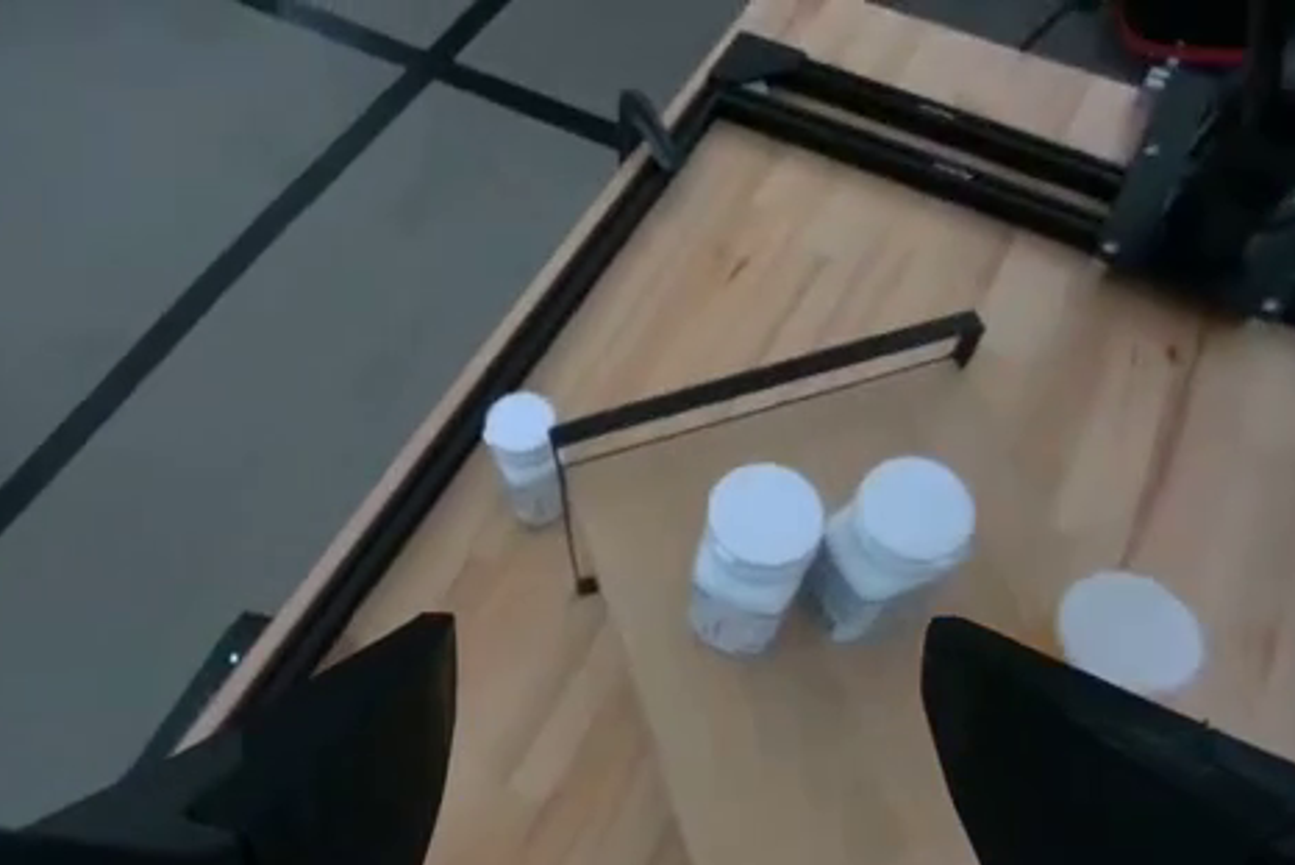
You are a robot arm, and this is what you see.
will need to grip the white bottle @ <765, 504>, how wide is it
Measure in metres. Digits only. 0.036
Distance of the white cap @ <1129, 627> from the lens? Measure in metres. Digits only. 0.299
